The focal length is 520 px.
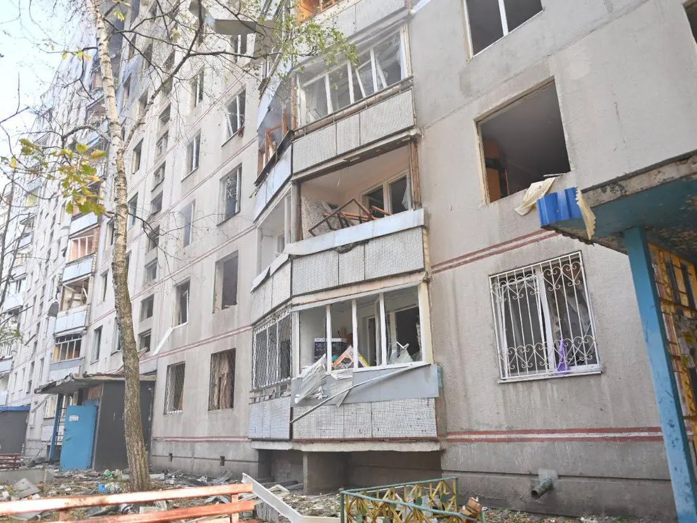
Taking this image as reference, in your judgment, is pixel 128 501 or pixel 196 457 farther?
pixel 196 457

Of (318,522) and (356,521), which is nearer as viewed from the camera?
(356,521)

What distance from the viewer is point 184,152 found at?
2077cm

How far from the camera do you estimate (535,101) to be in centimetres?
937

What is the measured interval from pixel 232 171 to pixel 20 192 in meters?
23.3

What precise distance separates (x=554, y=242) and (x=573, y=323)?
1.26m

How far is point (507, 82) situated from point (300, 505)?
8292 millimetres

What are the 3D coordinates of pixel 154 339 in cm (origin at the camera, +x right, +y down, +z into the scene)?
(-726, 292, 1947)

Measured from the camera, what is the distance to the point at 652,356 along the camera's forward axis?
457 centimetres

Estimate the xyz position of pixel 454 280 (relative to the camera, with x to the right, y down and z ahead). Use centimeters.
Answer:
(190, 34, 929)

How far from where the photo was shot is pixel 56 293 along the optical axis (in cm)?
3256

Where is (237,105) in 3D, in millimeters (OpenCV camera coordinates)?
(-3722, -5246, 17525)

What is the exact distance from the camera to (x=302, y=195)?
12334 mm

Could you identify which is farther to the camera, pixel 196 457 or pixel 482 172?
pixel 196 457

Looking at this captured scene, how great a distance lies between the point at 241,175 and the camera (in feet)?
54.7

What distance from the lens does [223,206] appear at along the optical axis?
17415mm

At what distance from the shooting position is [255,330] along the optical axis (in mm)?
13660

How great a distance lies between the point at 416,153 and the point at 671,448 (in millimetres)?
7400

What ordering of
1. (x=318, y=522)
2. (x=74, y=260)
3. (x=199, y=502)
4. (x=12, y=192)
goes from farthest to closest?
1. (x=74, y=260)
2. (x=12, y=192)
3. (x=199, y=502)
4. (x=318, y=522)

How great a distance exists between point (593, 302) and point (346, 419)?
480cm

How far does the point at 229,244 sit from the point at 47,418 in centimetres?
1962

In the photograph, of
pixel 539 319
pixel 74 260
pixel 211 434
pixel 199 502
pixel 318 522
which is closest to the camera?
pixel 318 522

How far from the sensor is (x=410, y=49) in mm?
11315
